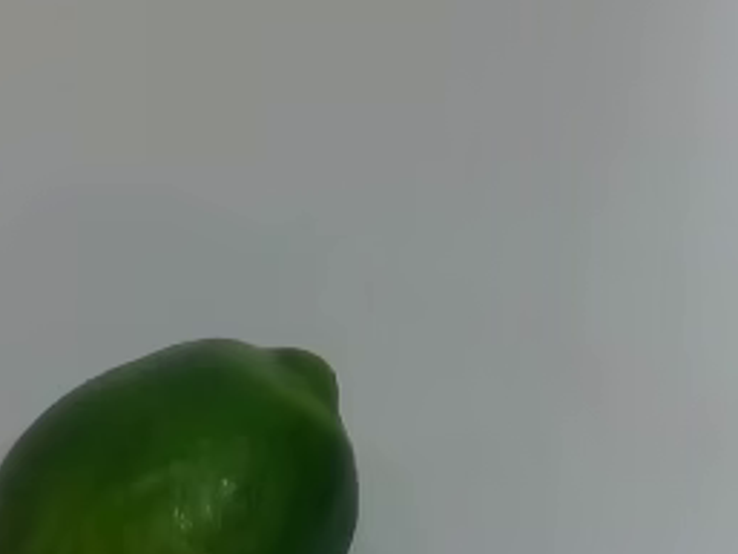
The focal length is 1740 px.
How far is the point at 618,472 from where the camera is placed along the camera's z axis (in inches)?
16.05

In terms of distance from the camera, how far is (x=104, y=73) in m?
0.48

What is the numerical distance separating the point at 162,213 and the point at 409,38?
87 millimetres

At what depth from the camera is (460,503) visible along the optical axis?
40.4 cm

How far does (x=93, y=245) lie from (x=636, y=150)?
0.14 m

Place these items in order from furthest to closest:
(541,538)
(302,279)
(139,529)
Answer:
1. (302,279)
2. (541,538)
3. (139,529)

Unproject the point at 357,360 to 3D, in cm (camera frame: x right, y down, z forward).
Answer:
(-0.3, 2.0, 42.7)

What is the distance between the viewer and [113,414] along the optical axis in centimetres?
35.5

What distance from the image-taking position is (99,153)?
0.47 meters

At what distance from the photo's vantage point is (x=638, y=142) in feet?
1.51

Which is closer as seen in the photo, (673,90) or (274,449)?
(274,449)

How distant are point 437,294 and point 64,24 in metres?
0.14

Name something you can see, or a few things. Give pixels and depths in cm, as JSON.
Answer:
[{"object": "lime", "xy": [165, 523], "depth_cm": 33.6}]

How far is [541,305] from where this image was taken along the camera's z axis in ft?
1.42

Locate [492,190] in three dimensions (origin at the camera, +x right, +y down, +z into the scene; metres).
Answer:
(0.032, -0.022, 0.454)

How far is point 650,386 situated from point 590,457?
25 mm

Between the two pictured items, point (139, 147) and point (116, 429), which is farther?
point (139, 147)

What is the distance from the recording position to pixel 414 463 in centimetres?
41.1
